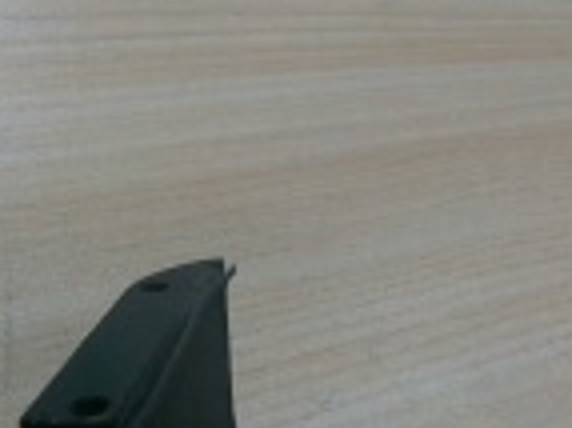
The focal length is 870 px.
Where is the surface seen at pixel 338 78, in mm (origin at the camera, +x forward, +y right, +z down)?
(180, 11, -28)

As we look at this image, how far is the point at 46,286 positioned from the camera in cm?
13.2

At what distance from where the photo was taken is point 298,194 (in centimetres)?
15.6

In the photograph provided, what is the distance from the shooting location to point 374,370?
134 millimetres

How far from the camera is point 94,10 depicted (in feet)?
0.58

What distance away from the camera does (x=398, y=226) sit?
0.16m

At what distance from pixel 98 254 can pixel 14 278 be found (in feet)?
0.04

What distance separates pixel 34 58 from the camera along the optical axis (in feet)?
0.53

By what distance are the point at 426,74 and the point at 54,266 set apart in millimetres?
92

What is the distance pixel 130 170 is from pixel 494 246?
66mm

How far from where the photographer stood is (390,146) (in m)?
0.17

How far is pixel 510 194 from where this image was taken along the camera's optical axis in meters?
0.17

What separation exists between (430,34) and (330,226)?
0.07 meters

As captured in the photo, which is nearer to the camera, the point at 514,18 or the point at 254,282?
the point at 254,282

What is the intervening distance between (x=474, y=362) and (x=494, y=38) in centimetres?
9.4

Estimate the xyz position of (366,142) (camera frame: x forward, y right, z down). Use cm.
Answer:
(16.9, 1.6, -1.4)

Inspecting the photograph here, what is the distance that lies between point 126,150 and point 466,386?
0.228 feet

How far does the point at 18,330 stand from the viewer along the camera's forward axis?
126 millimetres

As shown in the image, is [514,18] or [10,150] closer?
[10,150]

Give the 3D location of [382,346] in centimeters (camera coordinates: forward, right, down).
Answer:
(13.8, 1.6, 2.1)
